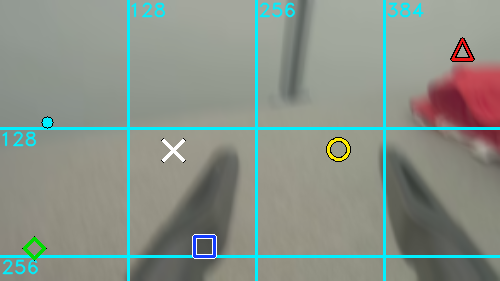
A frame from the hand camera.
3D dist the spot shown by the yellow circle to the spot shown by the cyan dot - 45.3 cm.
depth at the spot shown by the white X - 30.5 cm.
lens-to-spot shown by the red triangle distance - 97.2 cm.
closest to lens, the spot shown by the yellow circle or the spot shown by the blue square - The spot shown by the blue square.
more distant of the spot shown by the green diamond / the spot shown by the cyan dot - The spot shown by the cyan dot.
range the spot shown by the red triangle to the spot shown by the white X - 101.1 cm.
